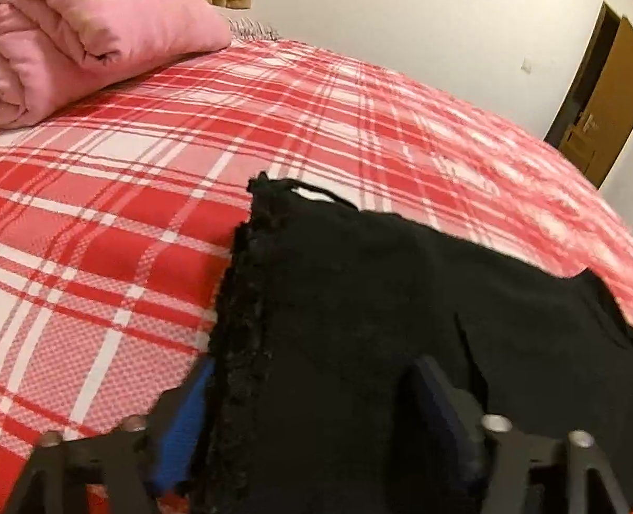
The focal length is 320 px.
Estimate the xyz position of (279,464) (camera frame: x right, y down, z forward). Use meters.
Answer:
(-0.011, 0.061, 0.080)

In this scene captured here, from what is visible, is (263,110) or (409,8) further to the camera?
(409,8)

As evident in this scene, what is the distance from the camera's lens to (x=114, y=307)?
11.3 cm

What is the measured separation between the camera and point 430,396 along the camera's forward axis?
8.9 centimetres

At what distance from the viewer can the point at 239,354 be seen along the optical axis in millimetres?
101

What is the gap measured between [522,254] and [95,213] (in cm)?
32.5

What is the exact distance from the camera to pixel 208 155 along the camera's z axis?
214 millimetres

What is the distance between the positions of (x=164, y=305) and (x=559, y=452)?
5.87 inches

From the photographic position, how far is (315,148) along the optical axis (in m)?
0.268

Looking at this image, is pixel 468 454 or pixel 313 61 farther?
pixel 313 61

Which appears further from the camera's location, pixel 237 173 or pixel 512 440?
pixel 237 173

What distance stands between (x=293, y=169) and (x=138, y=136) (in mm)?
128

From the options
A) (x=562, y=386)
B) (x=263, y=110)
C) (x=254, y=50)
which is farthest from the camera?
(x=254, y=50)

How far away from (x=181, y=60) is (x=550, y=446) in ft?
1.990

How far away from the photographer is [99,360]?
0.098 meters

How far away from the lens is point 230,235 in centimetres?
16.1

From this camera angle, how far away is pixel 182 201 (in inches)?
6.69

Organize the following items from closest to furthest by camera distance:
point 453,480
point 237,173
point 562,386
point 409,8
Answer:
1. point 453,480
2. point 562,386
3. point 237,173
4. point 409,8

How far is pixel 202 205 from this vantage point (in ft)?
0.563

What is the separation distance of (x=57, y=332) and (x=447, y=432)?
0.480 ft

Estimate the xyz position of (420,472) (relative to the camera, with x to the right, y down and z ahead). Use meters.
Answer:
(0.034, 0.070, 0.084)

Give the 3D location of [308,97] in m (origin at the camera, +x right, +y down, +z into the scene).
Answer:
(-0.011, -0.218, 0.399)
